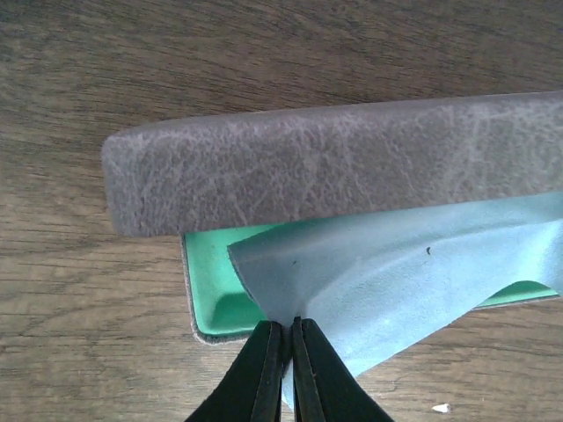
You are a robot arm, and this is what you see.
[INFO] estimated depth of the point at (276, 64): 5 inches
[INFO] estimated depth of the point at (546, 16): 6 inches
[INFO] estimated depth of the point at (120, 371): 6 inches
